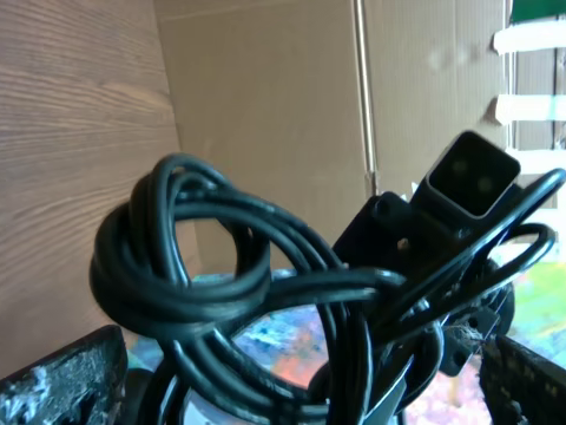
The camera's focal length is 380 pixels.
Looking through the camera, the surface at (401, 129) is about 823 mm away.
From where the picture was taken, the surface at (10, 124) is about 467 mm away.
Seen from the camera, the surface at (46, 118) lies further off than the surface at (73, 380) by about 446 mm.
Of the surface at (93, 89) and the surface at (145, 92), the more remote from the camera is the surface at (145, 92).
Going straight from the surface at (145, 92) to the surface at (10, 124) covers 341 mm.
The depth of the surface at (254, 146) is 887 mm.
The distance of the surface at (93, 89) from the surface at (46, 118) is about 124 mm.
